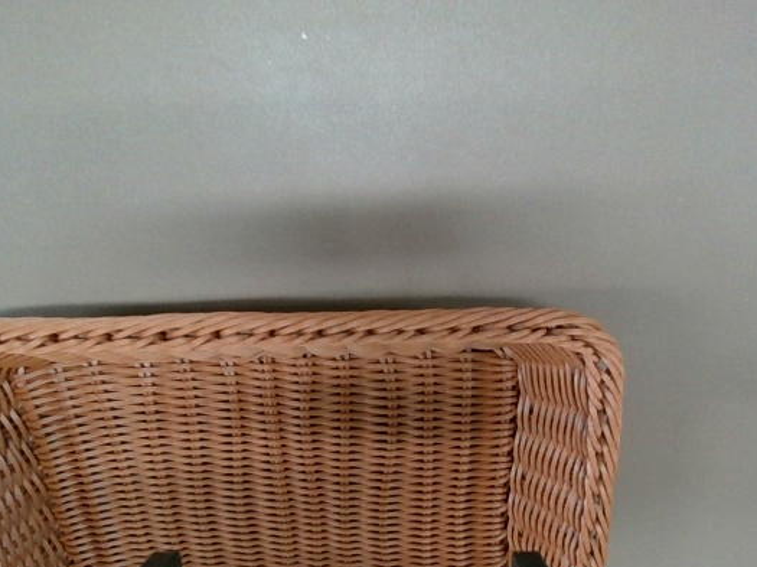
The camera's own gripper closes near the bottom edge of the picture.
How far is the brown basket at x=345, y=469 from my fingertips in m? Digits only.

0.160

